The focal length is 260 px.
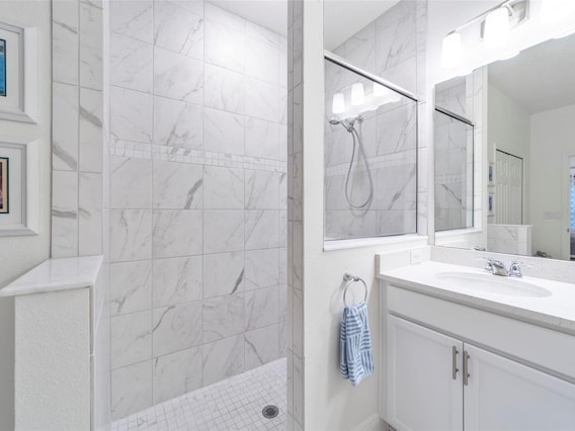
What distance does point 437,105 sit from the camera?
1.80 metres

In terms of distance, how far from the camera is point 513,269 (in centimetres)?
138

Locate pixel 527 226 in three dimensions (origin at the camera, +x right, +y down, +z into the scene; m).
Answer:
(1.33, 0.06, 1.43)

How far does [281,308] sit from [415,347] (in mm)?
1198

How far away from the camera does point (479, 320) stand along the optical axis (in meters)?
1.10

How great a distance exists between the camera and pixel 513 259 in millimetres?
1440

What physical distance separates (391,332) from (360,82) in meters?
1.65

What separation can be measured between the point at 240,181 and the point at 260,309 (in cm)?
108

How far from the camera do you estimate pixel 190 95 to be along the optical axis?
5.97ft

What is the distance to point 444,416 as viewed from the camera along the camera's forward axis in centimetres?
122

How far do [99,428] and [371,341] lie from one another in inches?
48.5

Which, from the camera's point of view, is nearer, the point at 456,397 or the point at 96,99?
the point at 96,99

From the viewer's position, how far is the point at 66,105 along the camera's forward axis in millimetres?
933

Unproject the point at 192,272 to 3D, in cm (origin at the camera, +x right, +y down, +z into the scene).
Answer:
(-68, 41, 183)

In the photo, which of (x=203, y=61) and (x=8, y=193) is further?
(x=203, y=61)

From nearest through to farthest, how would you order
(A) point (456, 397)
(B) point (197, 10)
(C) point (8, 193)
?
(C) point (8, 193) → (A) point (456, 397) → (B) point (197, 10)

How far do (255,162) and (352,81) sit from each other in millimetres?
936

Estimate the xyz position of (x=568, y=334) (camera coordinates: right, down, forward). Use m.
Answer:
(0.97, 0.41, 0.90)

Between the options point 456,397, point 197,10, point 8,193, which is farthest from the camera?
point 197,10

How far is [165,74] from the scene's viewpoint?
1.72 m

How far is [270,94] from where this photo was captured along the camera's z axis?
2.20 metres

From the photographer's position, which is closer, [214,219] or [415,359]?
[415,359]

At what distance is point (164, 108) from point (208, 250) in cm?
103
